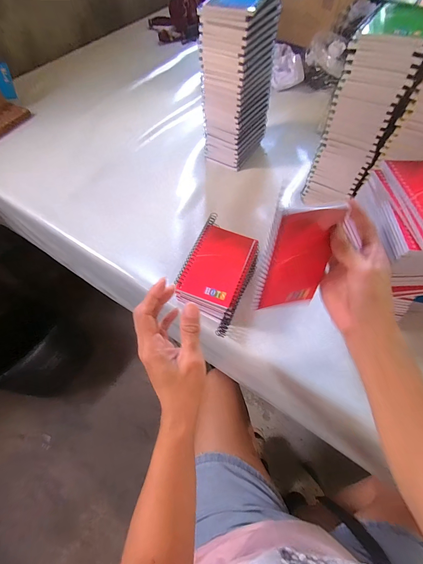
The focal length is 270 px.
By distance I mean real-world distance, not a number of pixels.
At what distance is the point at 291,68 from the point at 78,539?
1.534 meters

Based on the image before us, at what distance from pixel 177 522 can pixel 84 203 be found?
0.556 m

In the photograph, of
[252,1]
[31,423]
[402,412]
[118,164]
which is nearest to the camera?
[402,412]

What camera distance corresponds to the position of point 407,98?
0.374 meters

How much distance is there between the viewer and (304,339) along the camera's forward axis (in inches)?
16.64

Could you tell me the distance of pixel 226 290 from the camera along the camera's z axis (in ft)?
1.275

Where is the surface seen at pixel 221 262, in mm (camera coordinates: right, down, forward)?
(14, -29, 411)

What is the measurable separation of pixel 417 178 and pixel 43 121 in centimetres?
79.7

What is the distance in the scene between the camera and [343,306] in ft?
0.960

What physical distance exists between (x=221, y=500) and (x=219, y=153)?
66.4 centimetres

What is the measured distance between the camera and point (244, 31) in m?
0.412

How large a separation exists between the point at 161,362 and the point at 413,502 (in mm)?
275

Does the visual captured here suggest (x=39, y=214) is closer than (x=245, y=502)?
No

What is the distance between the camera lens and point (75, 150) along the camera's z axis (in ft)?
2.064

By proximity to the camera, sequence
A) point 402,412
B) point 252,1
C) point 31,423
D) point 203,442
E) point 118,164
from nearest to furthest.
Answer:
point 402,412, point 252,1, point 203,442, point 118,164, point 31,423

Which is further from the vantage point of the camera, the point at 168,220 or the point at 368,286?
the point at 168,220

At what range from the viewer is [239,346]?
417 mm

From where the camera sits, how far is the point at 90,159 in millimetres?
626

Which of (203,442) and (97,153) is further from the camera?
(97,153)

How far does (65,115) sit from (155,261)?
52.0 cm

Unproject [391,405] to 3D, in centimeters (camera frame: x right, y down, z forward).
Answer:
(17.1, 11.8, 27.0)

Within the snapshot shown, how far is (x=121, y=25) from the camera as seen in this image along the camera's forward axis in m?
1.024

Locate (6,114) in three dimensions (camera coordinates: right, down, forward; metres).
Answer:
(-0.521, -0.426, 0.669)
